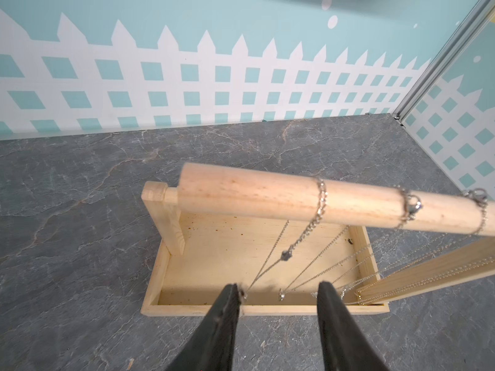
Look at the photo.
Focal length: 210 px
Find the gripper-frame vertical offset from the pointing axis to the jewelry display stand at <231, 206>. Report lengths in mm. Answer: 45 millimetres up.
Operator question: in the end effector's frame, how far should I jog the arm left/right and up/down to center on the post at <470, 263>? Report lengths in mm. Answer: 166 millimetres right / 50 millimetres down.
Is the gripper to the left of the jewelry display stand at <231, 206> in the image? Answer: No.
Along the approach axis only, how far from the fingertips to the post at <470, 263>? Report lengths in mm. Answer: 63 millimetres.
